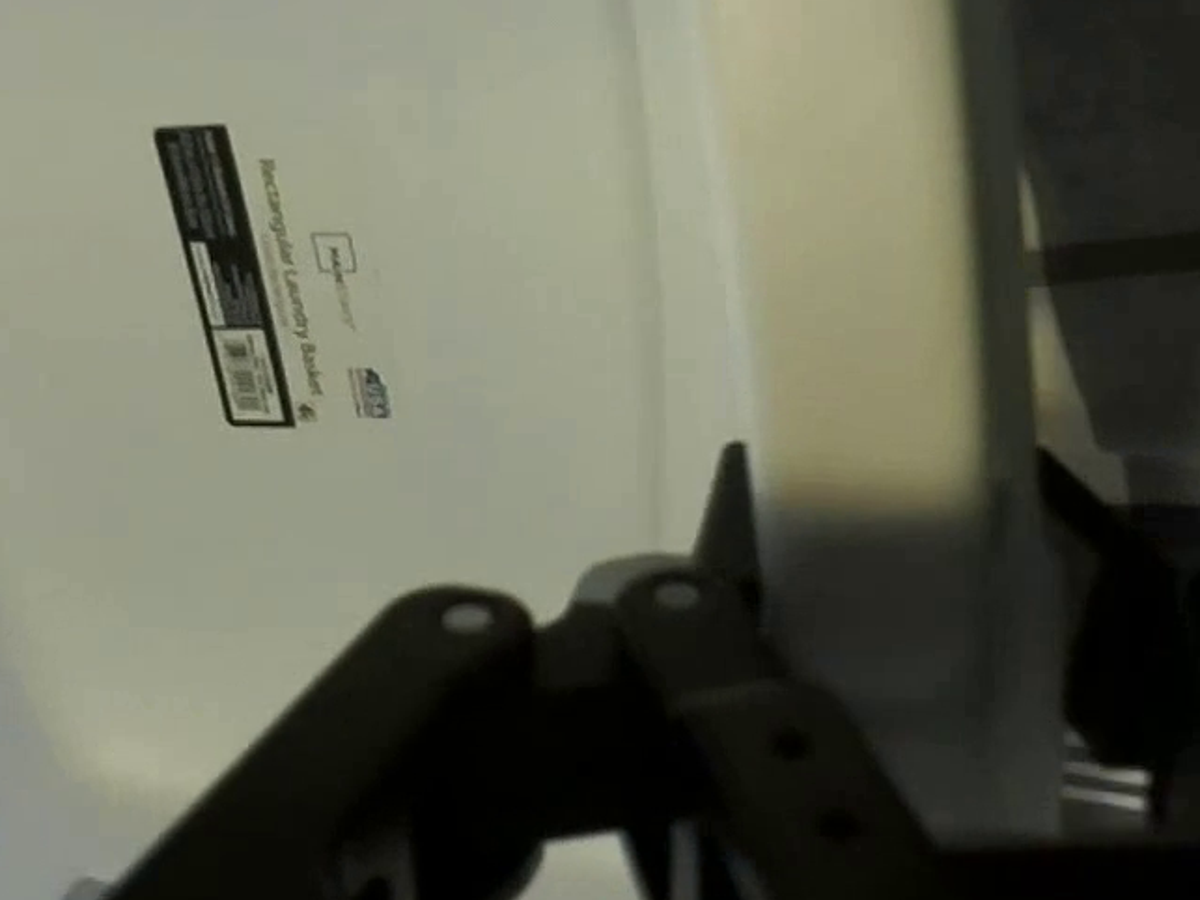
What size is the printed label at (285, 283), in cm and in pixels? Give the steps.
Actual span ≈ 9.0 cm
Edge pixels: (253, 154), (321, 422)
Span in pixels = sqrt((321 - 253)^2 + (422 - 154)^2) = 276 px
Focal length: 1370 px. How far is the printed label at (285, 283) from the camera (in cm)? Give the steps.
Distance from the camera = focal length * actual span / span in pixels = 1370 * 9.0 / 276 = 44.7 cm
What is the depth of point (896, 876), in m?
0.083
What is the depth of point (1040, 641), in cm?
15.0
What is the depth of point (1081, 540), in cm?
15.1
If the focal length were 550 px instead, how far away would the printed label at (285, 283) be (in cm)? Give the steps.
Distance from the camera = focal length * actual span / span in pixels = 550 * 9.0 / 276 = 17.9 cm
